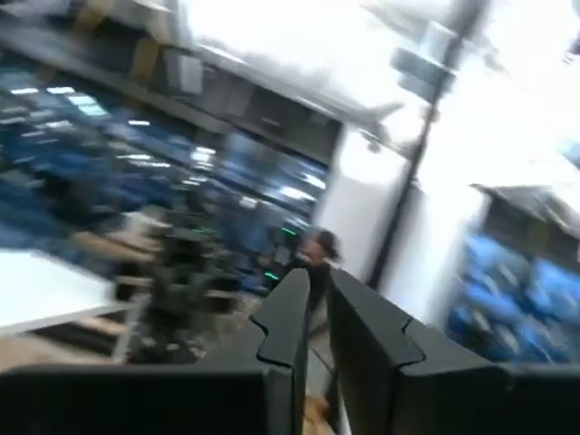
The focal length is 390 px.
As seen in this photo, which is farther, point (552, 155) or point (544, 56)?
point (552, 155)

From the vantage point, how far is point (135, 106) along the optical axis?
3.976 metres

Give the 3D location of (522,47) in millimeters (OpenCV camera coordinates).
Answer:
(1567, -1144, 2639)

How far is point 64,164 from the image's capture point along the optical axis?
12.364 feet

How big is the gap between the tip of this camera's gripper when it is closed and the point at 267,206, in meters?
4.017

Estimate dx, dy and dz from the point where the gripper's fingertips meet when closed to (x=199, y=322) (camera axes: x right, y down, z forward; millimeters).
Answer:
(-156, 151, 526)

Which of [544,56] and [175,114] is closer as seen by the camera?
[544,56]

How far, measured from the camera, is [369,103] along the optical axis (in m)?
3.882

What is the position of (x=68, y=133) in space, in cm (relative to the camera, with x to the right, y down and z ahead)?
(-218.9, -82.9, 380.1)

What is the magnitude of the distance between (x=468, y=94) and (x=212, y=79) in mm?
2506

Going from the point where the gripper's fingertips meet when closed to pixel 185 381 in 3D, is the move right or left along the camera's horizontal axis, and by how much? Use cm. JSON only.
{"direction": "left", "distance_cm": 1.8}

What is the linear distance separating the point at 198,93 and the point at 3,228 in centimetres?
227.4

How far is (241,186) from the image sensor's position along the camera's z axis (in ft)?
13.470

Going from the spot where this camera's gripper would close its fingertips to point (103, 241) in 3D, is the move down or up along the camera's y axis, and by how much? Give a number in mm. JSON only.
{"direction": "down", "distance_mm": 98}

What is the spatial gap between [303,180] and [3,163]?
9.541 ft

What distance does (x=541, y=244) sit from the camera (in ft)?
13.775

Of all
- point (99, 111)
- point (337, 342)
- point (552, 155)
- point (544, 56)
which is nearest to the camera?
point (337, 342)

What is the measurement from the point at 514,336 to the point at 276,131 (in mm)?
3300

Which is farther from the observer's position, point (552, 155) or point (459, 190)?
point (459, 190)

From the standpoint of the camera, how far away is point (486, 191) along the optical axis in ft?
13.703

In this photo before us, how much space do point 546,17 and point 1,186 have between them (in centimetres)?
451.4

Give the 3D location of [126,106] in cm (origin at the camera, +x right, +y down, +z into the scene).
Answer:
(-167.3, -112.9, 395.6)

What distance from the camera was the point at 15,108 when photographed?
367.3 cm

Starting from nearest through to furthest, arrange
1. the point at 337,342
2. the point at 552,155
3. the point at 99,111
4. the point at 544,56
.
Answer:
1. the point at 337,342
2. the point at 544,56
3. the point at 552,155
4. the point at 99,111

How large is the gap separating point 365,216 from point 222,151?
1.669 m

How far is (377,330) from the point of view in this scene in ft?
0.229

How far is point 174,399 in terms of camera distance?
3.5 centimetres
